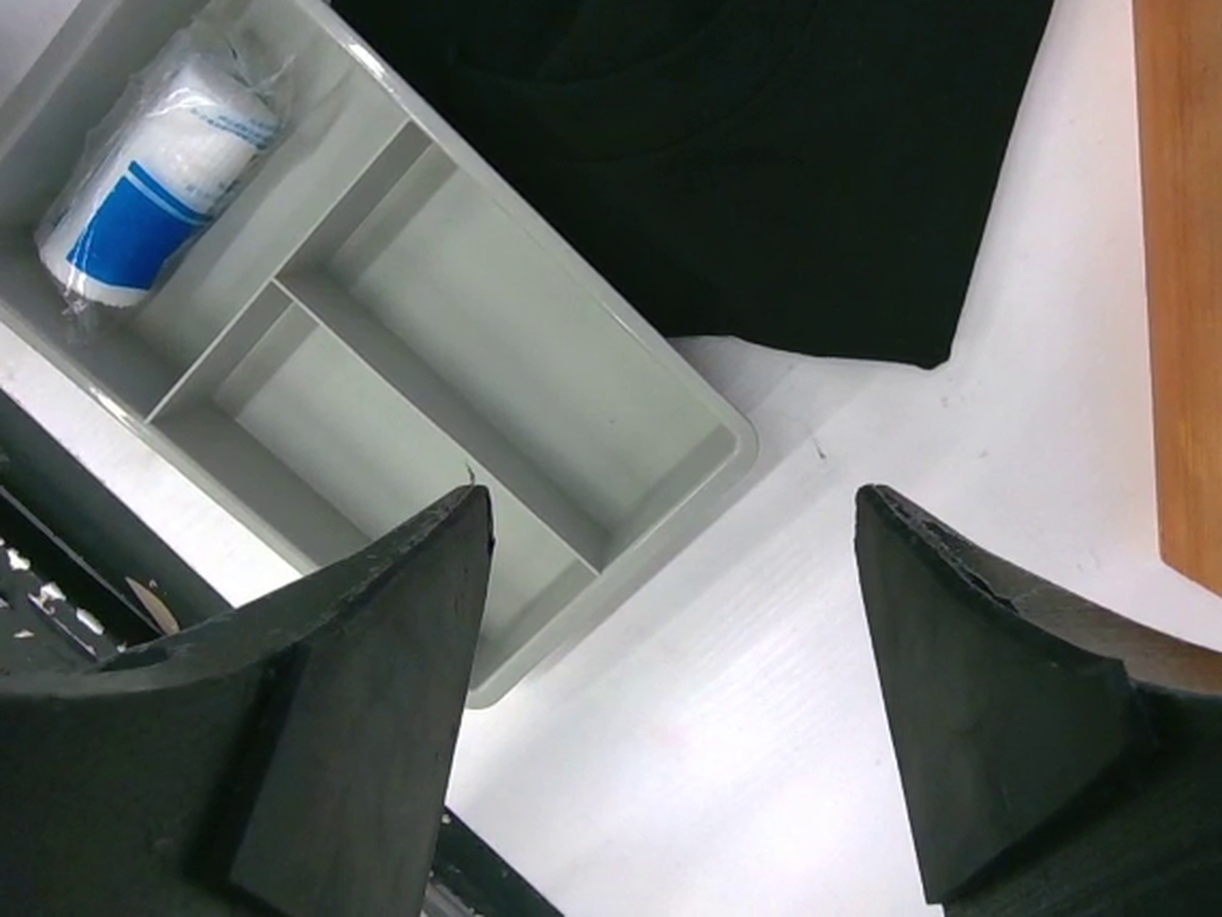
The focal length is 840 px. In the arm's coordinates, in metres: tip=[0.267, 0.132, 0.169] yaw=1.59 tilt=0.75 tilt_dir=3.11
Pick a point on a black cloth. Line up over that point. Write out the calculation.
Black cloth: pixel (753, 92)
Where the gripper would land: (658, 394)
Error right in the picture ≈ 0.029 m
Error up in the picture ≈ 0.096 m
Picture right, in the arm's axes = (cos(yaw), sin(yaw)) = (cos(1.59), sin(1.59)) = (-0.019, 1.000)
Picture up, in the arm's axes = (-sin(yaw), cos(yaw)) = (-1.000, -0.019)
Move = error right × picture right + error up × picture up = 0.029 × (-0.019, 1.000) + 0.096 × (-1.000, -0.019) = (-0.097, 0.027) m
Target = tip + move = (0.267, 0.132) + (-0.097, 0.027) = (0.170, 0.159) m
Length of the move = √((-0.097)² + 0.027²) = 0.101 m
Lined up to begin with (within 0.02 m)? 0.101 ≥ 0.02, so no
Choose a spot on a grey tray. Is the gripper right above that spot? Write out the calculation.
Grey tray: pixel (381, 338)
Where the gripper would land: (658, 394)
Error right in the picture ≈ -0.094 m
Error up in the picture ≈ 0.021 m
Picture right, in the arm's axes = (cos(yaw), sin(yaw)) = (cos(1.59), sin(1.59)) = (-0.019, 1.000)
Picture up, in the arm's axes = (-sin(yaw), cos(yaw)) = (-1.000, -0.019)
Move = error right × picture right + error up × picture up = -0.094 × (-0.019, 1.000) + 0.021 × (-1.000, -0.019) = (-0.019, -0.094) m
Target = tip + move = (0.267, 0.132) + (-0.019, -0.094) = (0.248, 0.038) m
Length of the move = √((-0.019)² + (-0.094)²) = 0.096 m
Lined up (within 0.02 m)? 0.096 ≥ 0.02, so no
